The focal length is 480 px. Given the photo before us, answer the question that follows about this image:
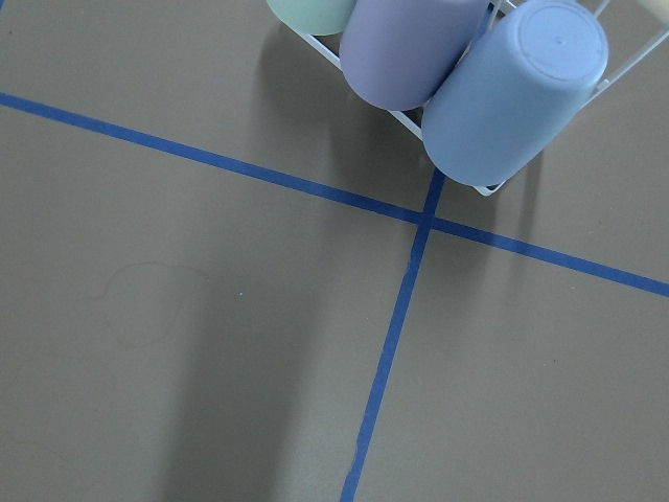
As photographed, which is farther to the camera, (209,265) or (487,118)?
(209,265)

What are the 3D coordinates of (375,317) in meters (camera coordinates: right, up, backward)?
(0.032, -0.054, -0.381)

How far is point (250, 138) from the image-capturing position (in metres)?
0.391

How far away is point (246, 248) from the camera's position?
0.384 meters

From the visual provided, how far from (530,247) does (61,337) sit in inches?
14.87

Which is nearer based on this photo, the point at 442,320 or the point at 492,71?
the point at 492,71

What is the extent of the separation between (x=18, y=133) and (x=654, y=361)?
21.31 inches

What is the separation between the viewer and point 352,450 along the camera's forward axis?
37.3cm

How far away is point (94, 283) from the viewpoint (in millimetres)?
380

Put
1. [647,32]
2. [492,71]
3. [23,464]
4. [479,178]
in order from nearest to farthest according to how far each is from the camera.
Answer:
[492,71] < [479,178] < [23,464] < [647,32]

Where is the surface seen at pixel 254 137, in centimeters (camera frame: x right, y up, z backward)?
(-6.5, 9.0, -39.1)

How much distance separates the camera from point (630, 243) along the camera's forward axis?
15.25 inches

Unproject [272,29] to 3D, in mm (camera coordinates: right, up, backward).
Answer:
(-52, 181, -398)

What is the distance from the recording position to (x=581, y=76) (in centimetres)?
24.4

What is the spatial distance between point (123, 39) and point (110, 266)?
18.7cm

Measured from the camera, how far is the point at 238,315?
1.245 feet

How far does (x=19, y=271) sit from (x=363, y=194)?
0.917ft

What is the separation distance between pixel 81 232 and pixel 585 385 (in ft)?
1.368

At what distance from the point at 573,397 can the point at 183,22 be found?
1.430 ft

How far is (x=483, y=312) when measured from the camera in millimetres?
381

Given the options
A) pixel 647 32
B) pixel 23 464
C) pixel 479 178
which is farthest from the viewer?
pixel 647 32

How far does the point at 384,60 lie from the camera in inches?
11.53

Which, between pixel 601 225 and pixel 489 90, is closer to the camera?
pixel 489 90
